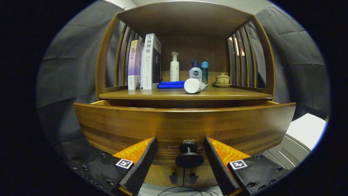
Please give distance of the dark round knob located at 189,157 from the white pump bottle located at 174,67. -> around 41.8 centimetres
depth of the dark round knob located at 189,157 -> around 10.5 centimetres
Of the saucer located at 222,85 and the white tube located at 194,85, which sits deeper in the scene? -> the saucer
